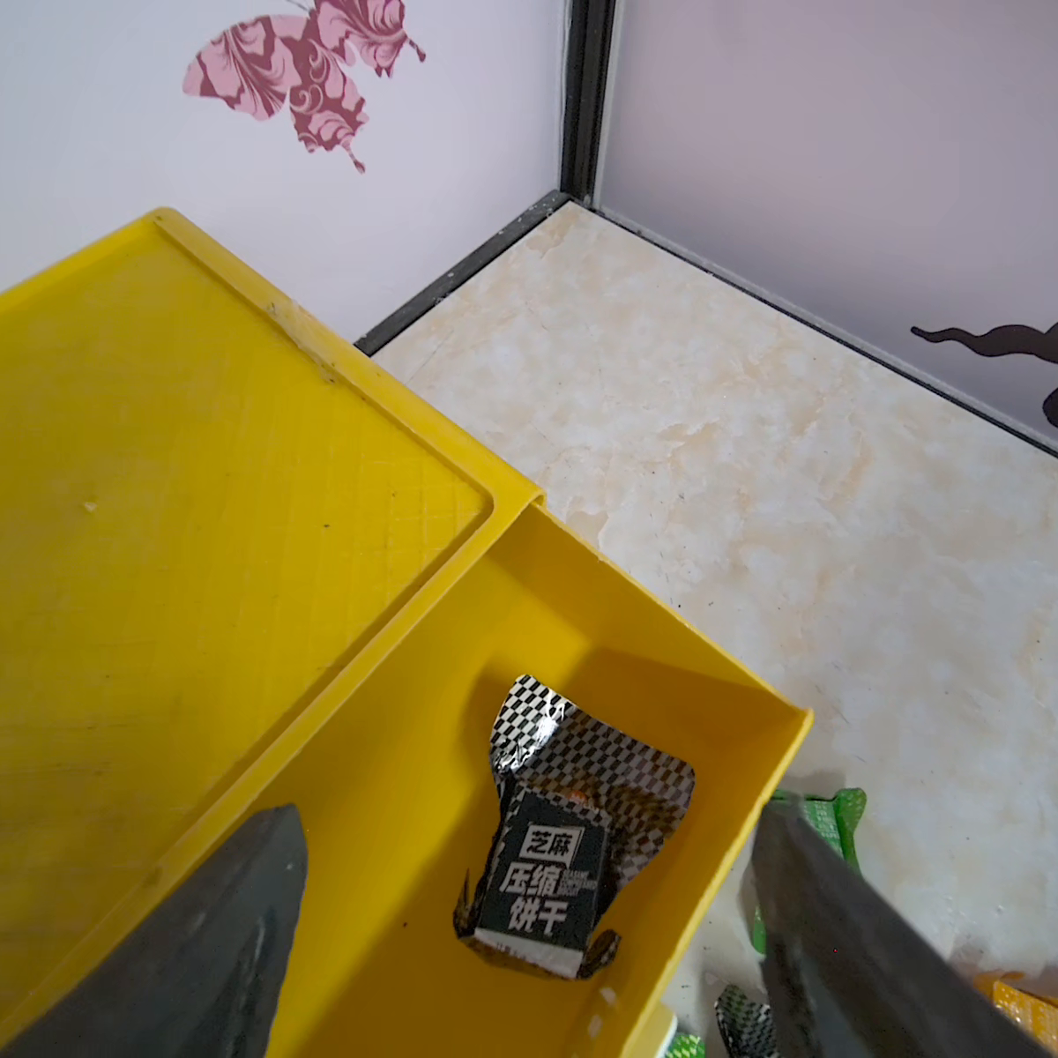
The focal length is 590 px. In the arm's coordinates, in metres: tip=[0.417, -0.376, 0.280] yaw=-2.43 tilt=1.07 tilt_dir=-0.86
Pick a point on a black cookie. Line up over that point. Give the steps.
Black cookie: at (546, 880)
Where the gripper would land: (517, 883)
Offset right in the image ≈ 0.008 m
Offset up in the image ≈ 0.001 m
Image right, in the arm's axes = (cos(yaw), sin(yaw)) = (cos(-2.43), sin(-2.43)) = (-0.757, -0.653)
Image up, in the arm's axes = (-sin(yaw), cos(yaw)) = (0.653, -0.757)
Move = offset right * image right + offset up * image up = 0.008 * (-0.757, -0.653) + 0.001 * (0.653, -0.757) = (-0.005, -0.006) m
New position = tip + move = (0.417, -0.376) + (-0.005, -0.006) = (0.412, -0.382) m
Length of the move = sqrt((-0.005)^2 + (-0.006)^2) = 0.008 m
Already lined up (within 0.02 m)? 0.008 < 0.02, so yes
